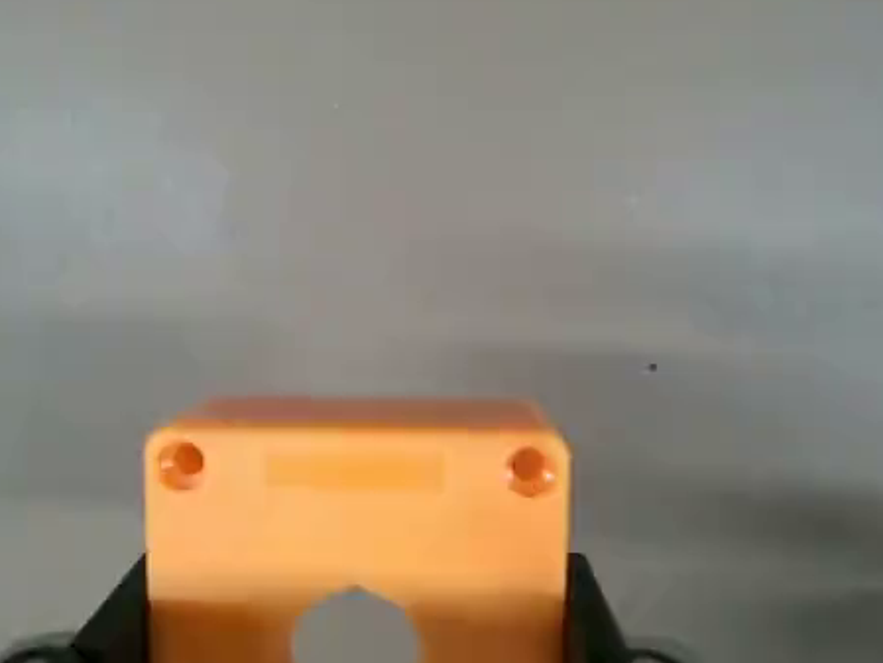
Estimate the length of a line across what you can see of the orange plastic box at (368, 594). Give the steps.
Physical size ~ 6.9 cm
Opposite edges: (150, 594), (563, 594)
Size in the image = 563 - 150 = 413 px
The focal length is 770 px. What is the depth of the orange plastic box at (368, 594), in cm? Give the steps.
Depth = focal length * physical size / size in the image = 770 * 6.9 / 413 = 12.9 cm
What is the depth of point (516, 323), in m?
0.324
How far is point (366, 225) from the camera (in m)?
0.319
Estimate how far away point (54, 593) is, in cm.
33.6
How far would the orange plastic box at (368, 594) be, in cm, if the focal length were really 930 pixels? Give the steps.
Depth = focal length * physical size / size in the image = 930 * 6.9 / 413 = 15.5 cm
